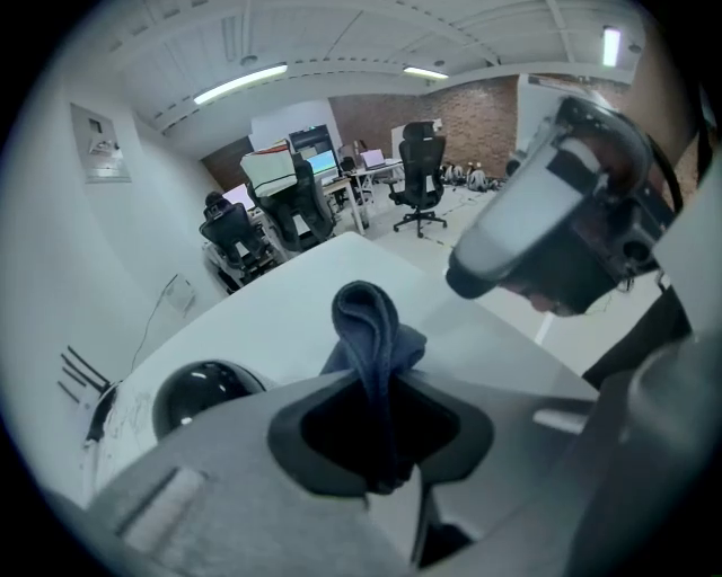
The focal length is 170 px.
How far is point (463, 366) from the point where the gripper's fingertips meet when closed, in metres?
0.076

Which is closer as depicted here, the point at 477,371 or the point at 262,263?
the point at 477,371

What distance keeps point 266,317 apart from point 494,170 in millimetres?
4900

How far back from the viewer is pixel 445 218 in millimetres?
2059

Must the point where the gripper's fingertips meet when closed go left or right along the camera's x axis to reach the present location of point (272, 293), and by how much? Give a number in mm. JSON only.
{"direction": "left", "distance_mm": 187}

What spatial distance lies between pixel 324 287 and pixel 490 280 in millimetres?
234

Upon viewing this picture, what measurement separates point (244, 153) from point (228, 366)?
562.5cm

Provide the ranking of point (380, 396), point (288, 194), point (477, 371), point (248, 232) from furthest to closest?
point (248, 232)
point (288, 194)
point (477, 371)
point (380, 396)

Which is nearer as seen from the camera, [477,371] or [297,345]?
[477,371]

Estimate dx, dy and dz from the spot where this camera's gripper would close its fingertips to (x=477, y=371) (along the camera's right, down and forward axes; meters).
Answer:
(0.084, 0.019, 0.010)

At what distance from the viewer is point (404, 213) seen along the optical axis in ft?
7.978

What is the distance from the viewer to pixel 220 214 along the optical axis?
1.242 metres

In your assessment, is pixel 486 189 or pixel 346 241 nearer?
pixel 346 241

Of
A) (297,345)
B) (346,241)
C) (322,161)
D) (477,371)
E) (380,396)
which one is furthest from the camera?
(322,161)

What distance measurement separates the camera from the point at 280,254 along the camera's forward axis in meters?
2.250

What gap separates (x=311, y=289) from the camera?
27.1 cm

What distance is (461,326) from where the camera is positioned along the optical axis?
6.12 inches

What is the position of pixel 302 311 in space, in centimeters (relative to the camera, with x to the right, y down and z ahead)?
(-9.5, 3.7, 23.5)

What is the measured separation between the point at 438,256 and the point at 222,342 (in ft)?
5.216

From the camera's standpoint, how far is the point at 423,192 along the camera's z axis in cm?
150.7

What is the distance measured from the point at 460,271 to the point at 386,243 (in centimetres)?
188.0

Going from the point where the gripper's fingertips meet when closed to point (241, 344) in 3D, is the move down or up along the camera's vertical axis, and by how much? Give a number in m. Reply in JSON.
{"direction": "down", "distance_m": 0.034}

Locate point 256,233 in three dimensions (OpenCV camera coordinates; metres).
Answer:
(-1.246, -0.580, 1.656)

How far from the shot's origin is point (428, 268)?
1405 mm

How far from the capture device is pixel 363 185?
7.841ft

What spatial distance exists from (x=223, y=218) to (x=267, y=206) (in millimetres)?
621

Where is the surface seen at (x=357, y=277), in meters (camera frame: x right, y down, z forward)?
(-0.018, -0.012, 0.261)
